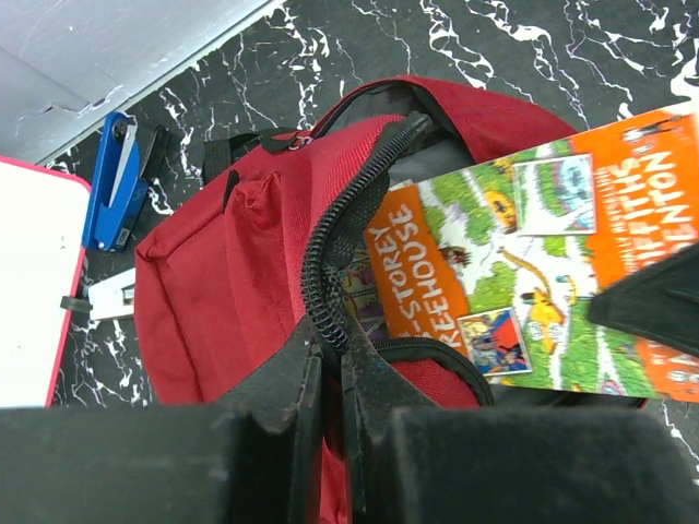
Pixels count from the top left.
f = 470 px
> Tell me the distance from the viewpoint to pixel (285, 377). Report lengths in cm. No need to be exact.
9 centimetres
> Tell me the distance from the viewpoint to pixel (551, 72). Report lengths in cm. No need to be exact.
42 centimetres
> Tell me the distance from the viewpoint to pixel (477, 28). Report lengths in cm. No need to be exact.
44 centimetres
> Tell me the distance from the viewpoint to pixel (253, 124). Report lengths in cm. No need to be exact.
49 centimetres
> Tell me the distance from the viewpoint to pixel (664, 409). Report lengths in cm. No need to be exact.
37 centimetres
